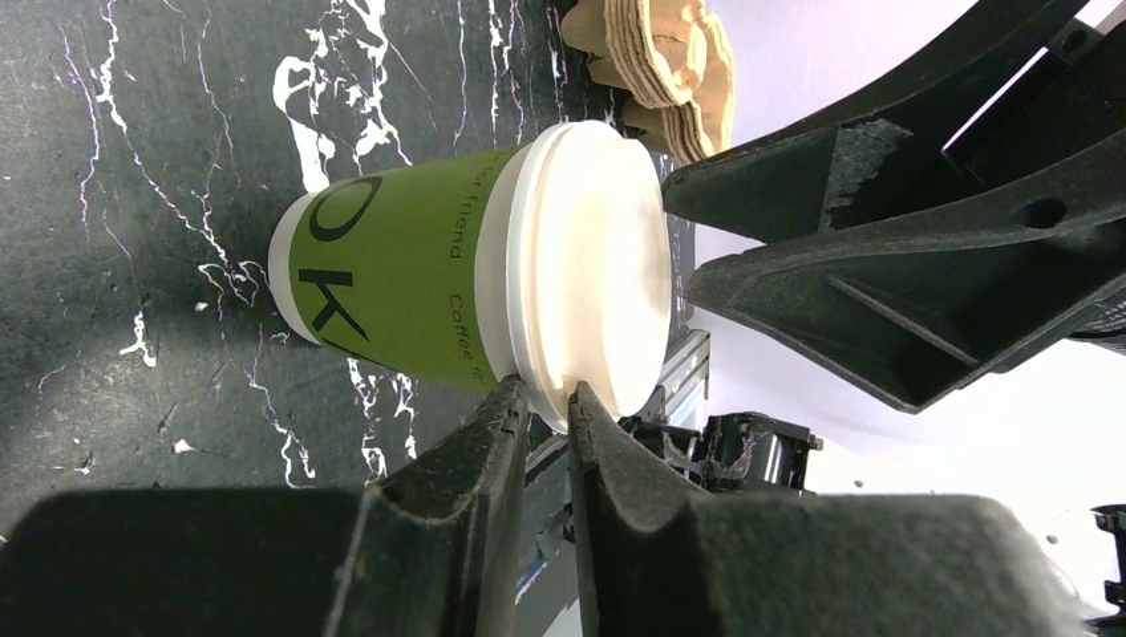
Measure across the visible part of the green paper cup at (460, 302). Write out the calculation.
Actual span ≈ 12.2 cm
Edges: (309, 340), (668, 251)
Span in pixels = √((668 - 309)² + (340 - 251)²) = 370 px
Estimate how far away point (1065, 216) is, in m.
0.124
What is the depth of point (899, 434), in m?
0.671
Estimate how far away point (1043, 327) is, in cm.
14.2
